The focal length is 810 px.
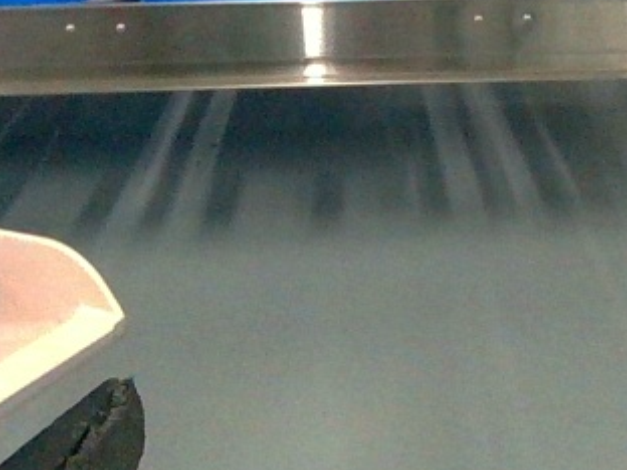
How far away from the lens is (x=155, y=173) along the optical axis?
1.382 m

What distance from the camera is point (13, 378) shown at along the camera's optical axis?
0.253 metres

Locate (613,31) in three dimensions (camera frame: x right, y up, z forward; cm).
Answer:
(34.9, 23.8, 90.4)

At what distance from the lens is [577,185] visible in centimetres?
125.7

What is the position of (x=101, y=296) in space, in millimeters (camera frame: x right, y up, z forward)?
(-74, -22, 291)

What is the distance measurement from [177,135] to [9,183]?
301 mm

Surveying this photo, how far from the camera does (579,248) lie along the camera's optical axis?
110.2 cm

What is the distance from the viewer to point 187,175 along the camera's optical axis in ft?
4.485

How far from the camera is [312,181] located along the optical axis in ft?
4.323

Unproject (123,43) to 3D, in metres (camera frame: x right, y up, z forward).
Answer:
(-0.213, 0.217, 0.928)

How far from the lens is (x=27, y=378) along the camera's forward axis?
0.835ft

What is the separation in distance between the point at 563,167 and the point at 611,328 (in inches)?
16.72

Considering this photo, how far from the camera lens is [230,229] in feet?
3.954

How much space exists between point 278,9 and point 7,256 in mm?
668

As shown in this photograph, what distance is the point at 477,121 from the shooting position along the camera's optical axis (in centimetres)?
148.8
